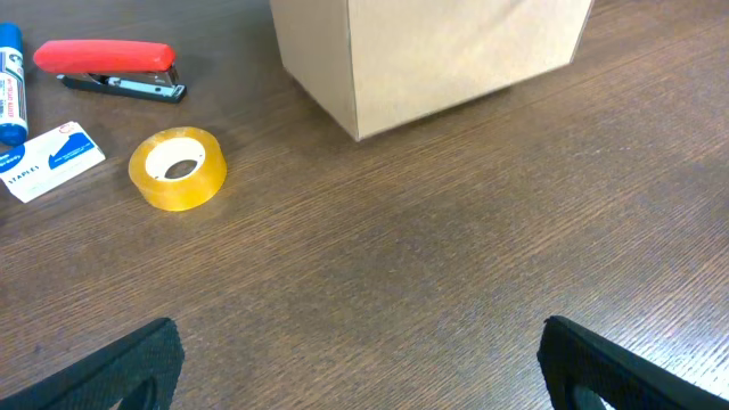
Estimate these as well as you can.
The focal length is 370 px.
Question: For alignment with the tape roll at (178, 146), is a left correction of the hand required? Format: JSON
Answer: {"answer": true}

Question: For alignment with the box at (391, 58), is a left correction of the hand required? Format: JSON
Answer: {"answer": false}

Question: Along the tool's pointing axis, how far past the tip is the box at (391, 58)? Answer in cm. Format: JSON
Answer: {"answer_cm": 13.1}

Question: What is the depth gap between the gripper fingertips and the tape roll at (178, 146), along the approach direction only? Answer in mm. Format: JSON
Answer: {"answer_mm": 164}

